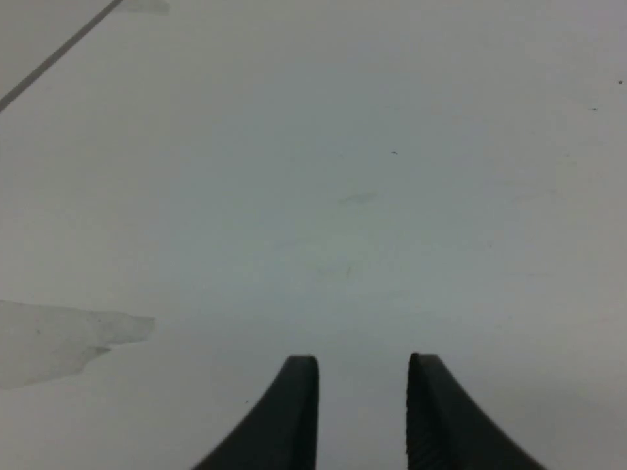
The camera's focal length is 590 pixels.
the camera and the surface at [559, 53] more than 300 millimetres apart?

yep

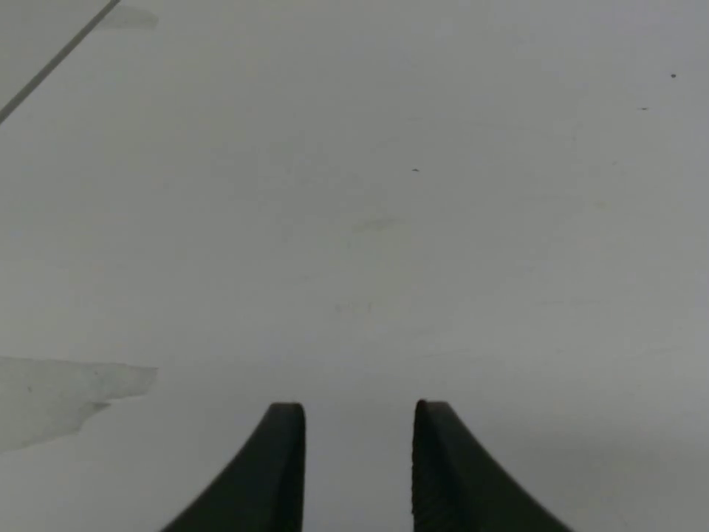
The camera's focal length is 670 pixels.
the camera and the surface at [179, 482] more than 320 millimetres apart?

nope

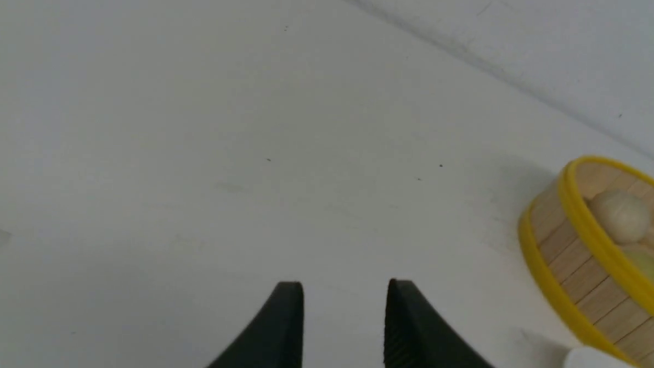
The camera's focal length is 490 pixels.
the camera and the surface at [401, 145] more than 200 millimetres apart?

yep

